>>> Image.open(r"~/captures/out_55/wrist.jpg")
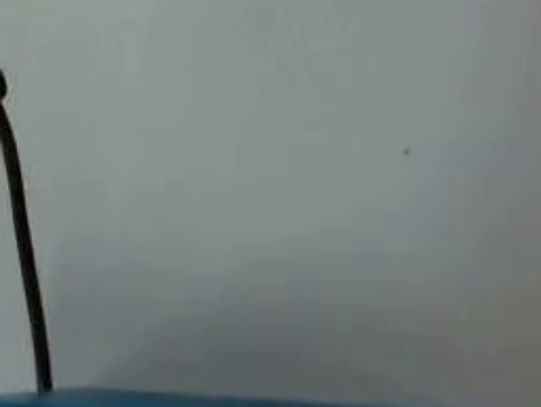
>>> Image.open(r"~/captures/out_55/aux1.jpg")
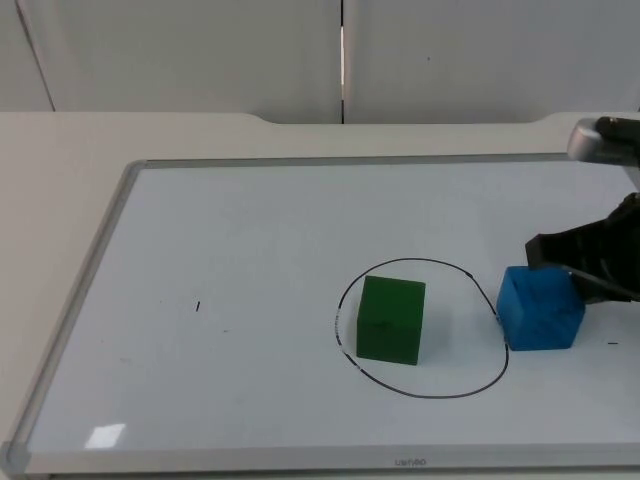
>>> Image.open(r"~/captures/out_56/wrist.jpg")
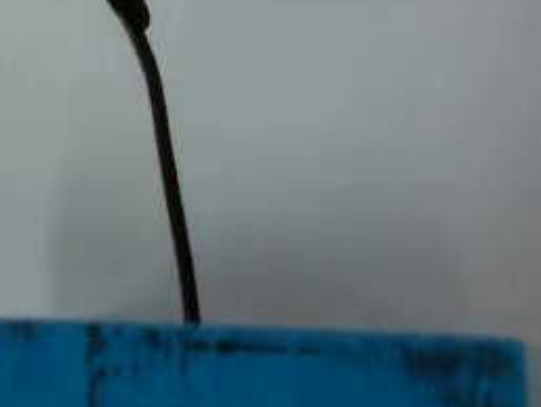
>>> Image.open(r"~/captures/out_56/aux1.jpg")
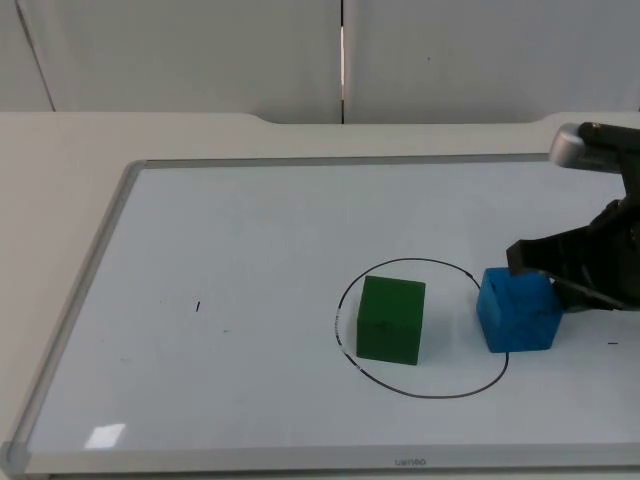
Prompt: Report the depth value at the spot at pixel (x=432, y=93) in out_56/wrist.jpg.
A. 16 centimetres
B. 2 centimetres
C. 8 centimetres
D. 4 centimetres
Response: A

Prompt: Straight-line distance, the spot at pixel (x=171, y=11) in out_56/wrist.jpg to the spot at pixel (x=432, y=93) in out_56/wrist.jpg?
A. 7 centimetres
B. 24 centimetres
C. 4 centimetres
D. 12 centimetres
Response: C

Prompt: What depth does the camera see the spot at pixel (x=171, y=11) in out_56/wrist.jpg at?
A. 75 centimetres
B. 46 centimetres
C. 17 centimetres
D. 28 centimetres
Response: C

